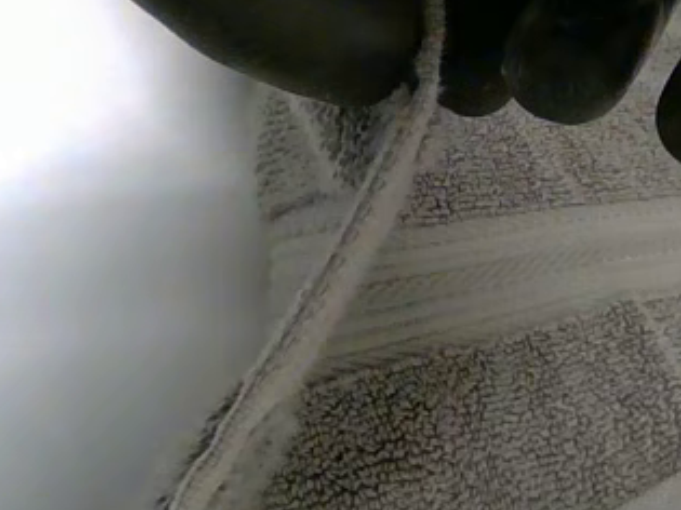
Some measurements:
Distance of the surface at (496, 282) from the lens?
[1] 40.0 cm [2] 23.5 cm [3] 8.1 cm [4] 13.8 cm
2
Is the towel at pixel (615, 400) nearer the camera than the surface at (476, 463), or is it the reverse?
[1] the towel at pixel (615, 400) [2] the surface at (476, 463)
2
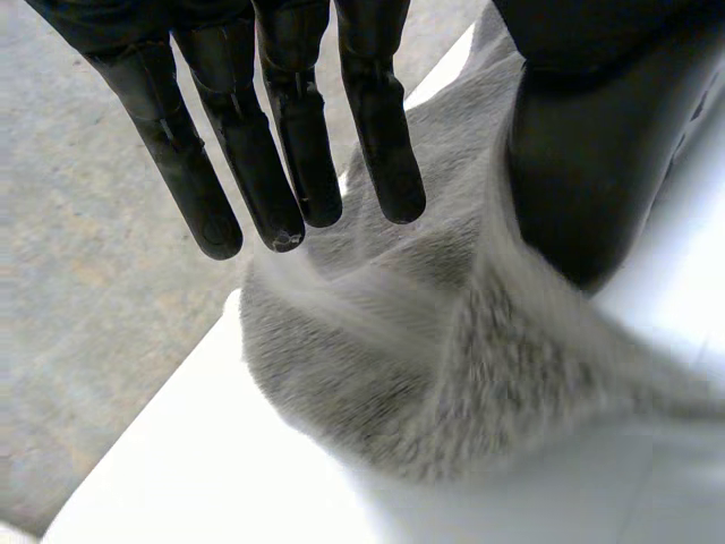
Distance of the surface at (37, 371) from the lens?
[1] 49.2 cm [2] 30.9 cm [3] 78.2 cm [4] 19.4 cm
1
Is the surface at (136, 481) nearer the camera than the surface at (56, 308), or is it the reverse?
[1] the surface at (136, 481) [2] the surface at (56, 308)
1
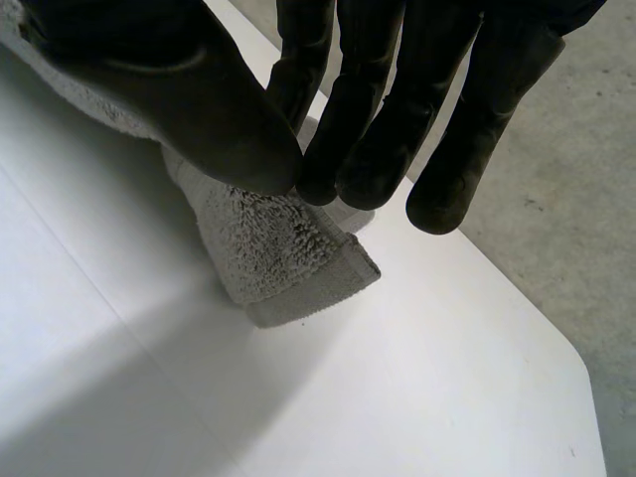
Distance of the surface at (525, 247) from the lens?
[1] 97.0 cm [2] 61.3 cm
2
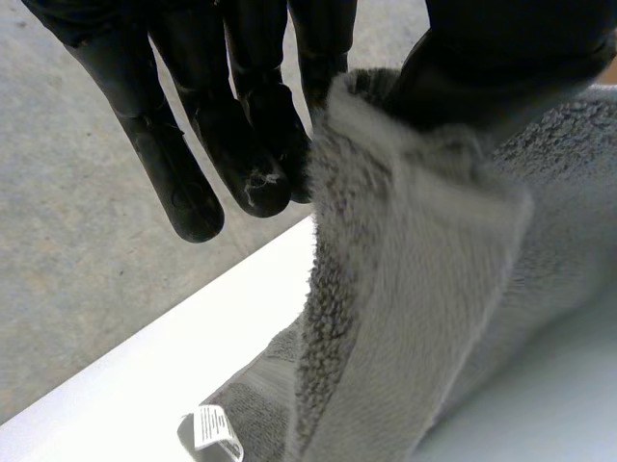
Distance of the surface at (243, 240) from the lens?
[1] 144.4 cm [2] 39.4 cm [3] 20.6 cm [4] 75.4 cm
4
